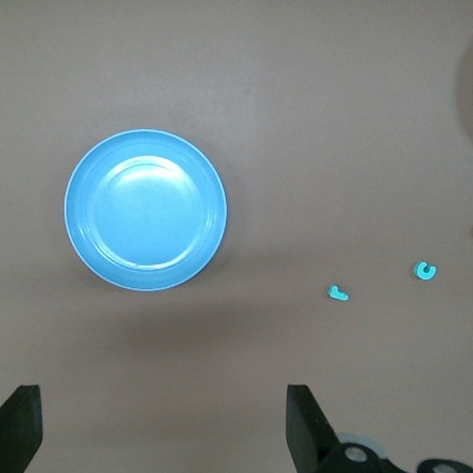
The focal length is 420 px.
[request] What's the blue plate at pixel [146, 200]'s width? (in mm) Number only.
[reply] 197
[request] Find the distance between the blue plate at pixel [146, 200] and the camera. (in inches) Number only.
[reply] 20.6
